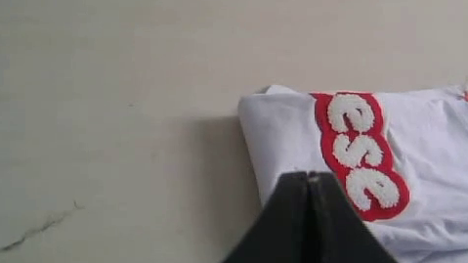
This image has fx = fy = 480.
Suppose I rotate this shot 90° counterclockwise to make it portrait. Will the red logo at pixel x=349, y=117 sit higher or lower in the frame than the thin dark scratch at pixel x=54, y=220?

Higher

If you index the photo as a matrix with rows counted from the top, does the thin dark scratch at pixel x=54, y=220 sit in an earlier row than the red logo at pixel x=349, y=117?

No

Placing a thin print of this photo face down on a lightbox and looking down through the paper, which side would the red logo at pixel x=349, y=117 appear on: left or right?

Left

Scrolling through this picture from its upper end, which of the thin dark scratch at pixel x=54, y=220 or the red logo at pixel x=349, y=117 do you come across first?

The red logo

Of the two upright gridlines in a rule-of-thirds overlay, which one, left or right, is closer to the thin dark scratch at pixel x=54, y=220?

Left

